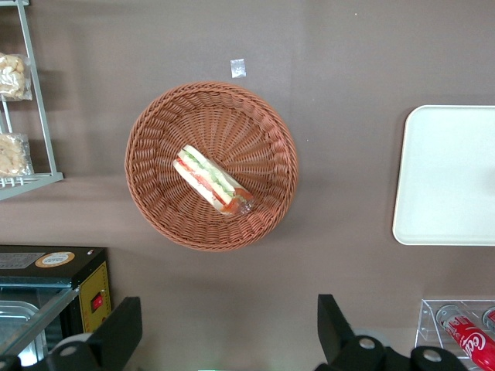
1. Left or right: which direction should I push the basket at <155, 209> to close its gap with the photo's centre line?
Right
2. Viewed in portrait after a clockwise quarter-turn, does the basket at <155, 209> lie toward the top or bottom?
Top
